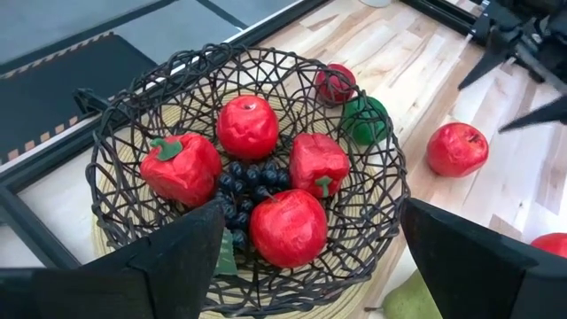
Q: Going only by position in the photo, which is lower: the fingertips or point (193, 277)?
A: Point (193, 277)
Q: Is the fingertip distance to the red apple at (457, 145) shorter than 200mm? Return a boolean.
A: False
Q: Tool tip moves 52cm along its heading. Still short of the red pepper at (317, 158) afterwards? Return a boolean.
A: False
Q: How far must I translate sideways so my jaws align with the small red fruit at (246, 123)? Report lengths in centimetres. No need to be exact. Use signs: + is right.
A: -6
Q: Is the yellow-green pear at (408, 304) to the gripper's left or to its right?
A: right
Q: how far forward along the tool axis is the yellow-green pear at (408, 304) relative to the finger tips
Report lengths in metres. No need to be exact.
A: 0.14
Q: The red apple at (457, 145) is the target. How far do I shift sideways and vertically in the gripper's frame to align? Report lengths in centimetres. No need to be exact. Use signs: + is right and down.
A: 23, 6
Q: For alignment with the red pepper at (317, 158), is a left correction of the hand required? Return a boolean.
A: False
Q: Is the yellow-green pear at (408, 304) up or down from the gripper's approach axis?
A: down
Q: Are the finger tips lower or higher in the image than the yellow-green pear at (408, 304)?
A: Higher
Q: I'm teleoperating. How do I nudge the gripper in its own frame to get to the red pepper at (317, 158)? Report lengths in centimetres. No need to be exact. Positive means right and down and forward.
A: 3, 5, 22
